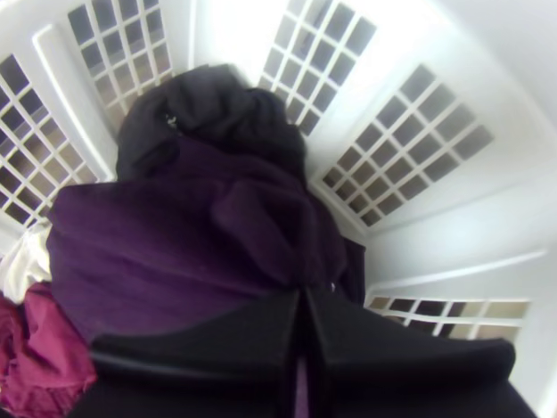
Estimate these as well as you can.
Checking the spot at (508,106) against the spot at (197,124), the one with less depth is the spot at (508,106).
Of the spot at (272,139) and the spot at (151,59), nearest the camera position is the spot at (151,59).
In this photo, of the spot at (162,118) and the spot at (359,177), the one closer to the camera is the spot at (162,118).
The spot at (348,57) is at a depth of 9.0 inches.
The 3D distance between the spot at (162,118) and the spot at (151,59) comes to 2.6 inches.
